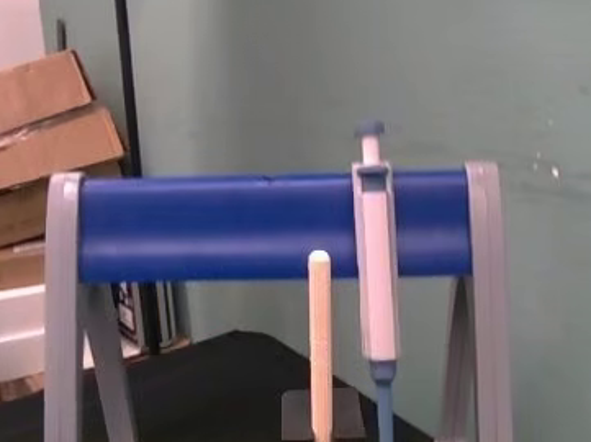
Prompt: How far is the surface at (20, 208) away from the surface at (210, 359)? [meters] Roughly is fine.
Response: 1.10 m

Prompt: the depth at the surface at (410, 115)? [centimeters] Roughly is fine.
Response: 92 cm

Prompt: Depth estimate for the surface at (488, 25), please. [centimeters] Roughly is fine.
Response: 78 cm

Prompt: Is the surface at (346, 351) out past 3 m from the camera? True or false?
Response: False

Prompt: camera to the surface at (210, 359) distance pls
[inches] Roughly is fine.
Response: 30 in

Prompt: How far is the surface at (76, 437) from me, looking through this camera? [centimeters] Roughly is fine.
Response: 42 cm

